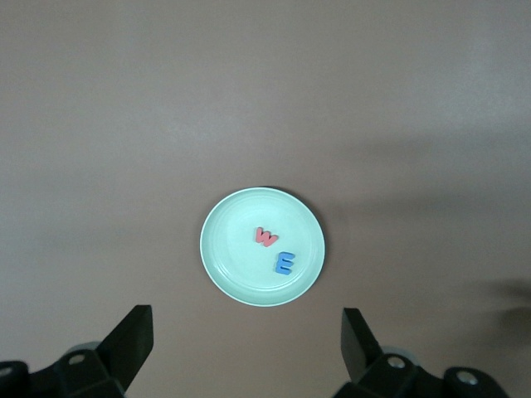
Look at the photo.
In this image, the green plate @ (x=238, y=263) sits on the gripper's left.
Depth-wise, along the approach, the green plate lies in front of the fingers by 14.8 in.
